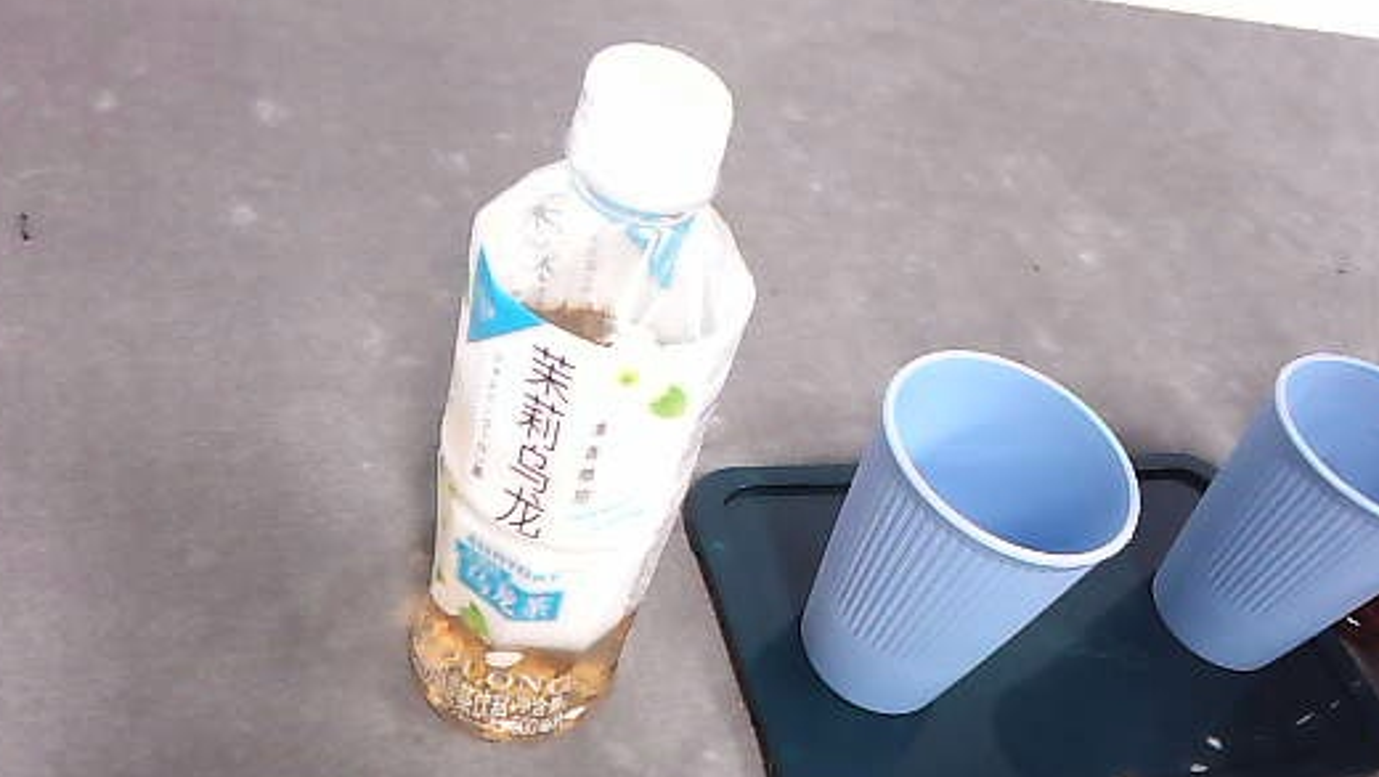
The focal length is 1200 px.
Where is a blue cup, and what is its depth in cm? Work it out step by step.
Location: (993, 489)
Edges: (801, 629), (1081, 401)
Apparent size = √((1081 - 801)² + (629 - 401)²) = 361 px
Real size ≈ 11.9 cm
Depth = focal length · real size / apparent size = 1200 · 11.9 / 361 = 39.6 cm
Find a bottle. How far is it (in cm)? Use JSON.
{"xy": [608, 298], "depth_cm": 24.6}
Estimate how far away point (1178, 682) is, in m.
0.466
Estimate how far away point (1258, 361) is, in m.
0.626
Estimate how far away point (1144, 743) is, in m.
0.441
